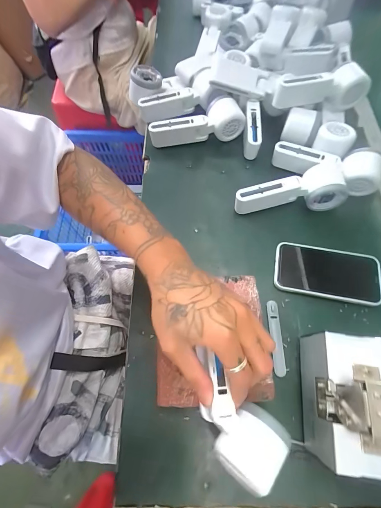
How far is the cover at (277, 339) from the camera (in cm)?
34.3
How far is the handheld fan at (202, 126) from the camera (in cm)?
45.6
